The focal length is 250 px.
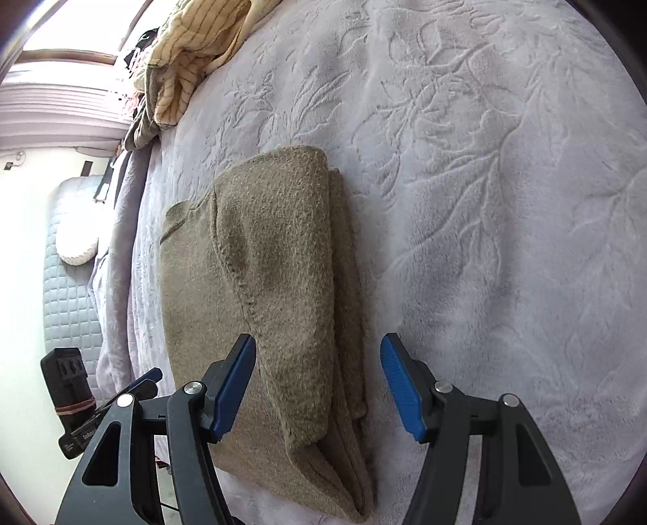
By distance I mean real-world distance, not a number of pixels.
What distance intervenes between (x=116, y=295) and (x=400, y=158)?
74.5 cm

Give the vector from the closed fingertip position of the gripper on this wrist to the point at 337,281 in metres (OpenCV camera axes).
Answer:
(0.010, -0.033, 0.004)

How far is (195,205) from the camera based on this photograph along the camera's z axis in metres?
0.21

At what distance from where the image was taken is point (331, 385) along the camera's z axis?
115 millimetres

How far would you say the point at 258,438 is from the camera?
145 mm

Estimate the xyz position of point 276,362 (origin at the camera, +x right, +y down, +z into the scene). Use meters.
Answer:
(-0.021, 0.045, 0.122)

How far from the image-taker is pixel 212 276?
0.18 meters

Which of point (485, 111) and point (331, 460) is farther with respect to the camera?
point (331, 460)

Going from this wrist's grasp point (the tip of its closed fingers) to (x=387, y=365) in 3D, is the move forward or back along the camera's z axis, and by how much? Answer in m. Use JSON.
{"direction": "back", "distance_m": 0.027}

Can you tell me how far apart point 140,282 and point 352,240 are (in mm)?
529

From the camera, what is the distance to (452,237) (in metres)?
0.10

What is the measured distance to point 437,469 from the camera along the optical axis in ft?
0.14

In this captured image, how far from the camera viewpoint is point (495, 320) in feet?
0.28

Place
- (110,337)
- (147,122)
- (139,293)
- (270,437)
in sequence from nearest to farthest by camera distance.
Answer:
(270,437) → (147,122) → (139,293) → (110,337)

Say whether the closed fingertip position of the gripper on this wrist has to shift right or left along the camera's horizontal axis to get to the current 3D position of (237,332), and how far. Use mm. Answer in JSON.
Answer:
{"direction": "left", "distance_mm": 54}

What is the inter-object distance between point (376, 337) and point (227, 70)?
1.167 ft

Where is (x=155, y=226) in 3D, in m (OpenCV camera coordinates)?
(-0.292, -0.089, 0.377)

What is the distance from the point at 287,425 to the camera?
0.355 feet

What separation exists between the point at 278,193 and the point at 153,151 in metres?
0.60

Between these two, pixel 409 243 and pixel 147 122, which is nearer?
pixel 409 243

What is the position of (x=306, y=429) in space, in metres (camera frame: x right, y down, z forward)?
(-0.005, 0.075, 0.105)

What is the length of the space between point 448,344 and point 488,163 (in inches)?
3.36

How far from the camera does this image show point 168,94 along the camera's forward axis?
282mm

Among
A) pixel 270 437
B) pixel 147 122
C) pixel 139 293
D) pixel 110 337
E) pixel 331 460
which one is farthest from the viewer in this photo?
pixel 110 337

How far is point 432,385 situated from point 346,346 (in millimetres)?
61

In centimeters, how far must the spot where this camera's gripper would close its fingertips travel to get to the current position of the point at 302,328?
1.7
